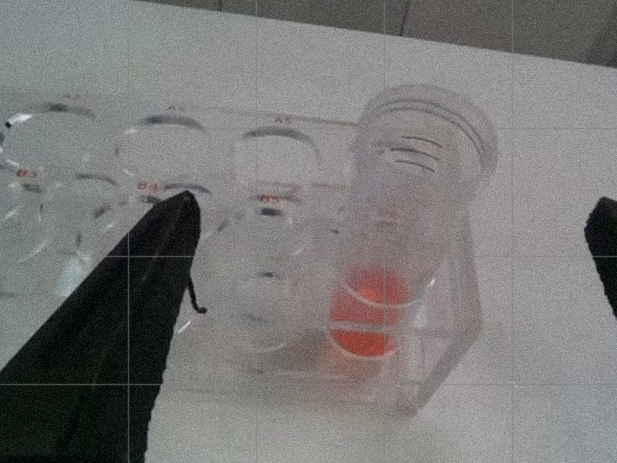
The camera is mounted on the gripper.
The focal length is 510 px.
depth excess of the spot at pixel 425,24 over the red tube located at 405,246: 84.9 centimeters
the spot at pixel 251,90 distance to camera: 28.7 centimeters
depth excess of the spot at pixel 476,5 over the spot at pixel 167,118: 72.0 centimeters
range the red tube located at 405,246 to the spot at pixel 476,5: 92.1 centimeters
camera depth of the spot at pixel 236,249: 15.7 centimeters
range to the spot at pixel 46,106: 17.9 centimeters
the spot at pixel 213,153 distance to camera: 17.5 centimeters
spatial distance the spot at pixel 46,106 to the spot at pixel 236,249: 8.6 centimeters
